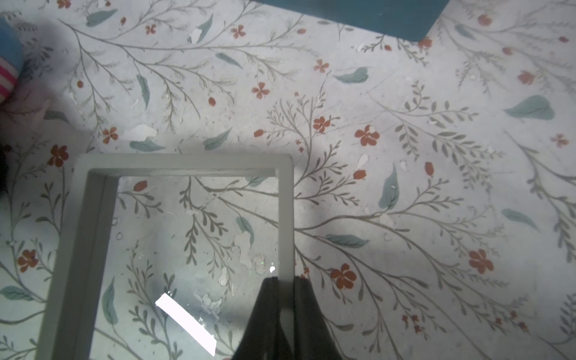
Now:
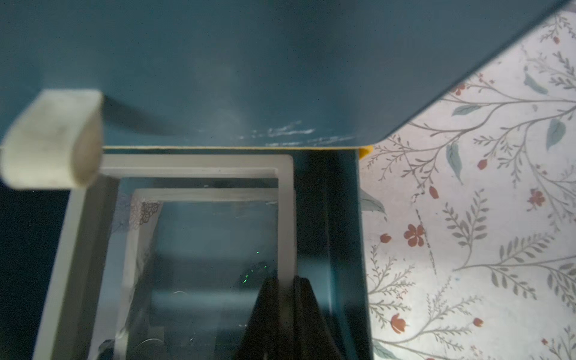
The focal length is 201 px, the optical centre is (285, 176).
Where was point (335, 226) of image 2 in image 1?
out of view
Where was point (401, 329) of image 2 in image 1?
[486, 25]
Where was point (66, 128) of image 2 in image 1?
out of view
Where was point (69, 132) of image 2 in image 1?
out of view
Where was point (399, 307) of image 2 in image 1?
[489, 12]
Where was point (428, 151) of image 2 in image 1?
out of view
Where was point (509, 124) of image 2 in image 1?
out of view
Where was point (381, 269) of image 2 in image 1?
out of view
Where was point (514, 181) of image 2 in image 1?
out of view
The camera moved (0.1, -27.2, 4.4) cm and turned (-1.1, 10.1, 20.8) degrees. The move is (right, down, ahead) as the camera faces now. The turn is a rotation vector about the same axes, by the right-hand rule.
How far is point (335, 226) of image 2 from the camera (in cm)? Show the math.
Match in image 1: out of view, so can't triangulate
Estimated depth: about 13.8 cm
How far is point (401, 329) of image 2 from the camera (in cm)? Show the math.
Match in image 1: (486, 25)
Lens distortion: small, but non-square pixels can throw off triangulation
Estimated depth: about 14.5 cm
